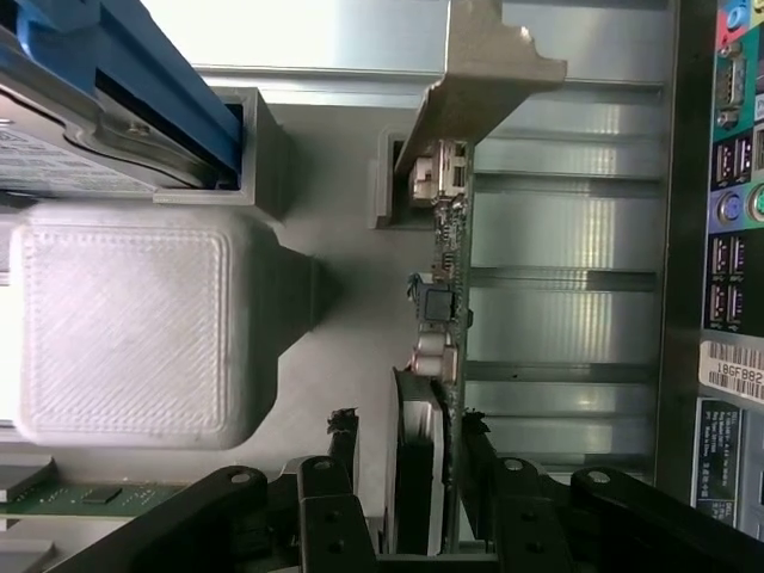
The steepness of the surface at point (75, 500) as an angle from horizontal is 90°.
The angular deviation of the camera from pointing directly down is 3°.
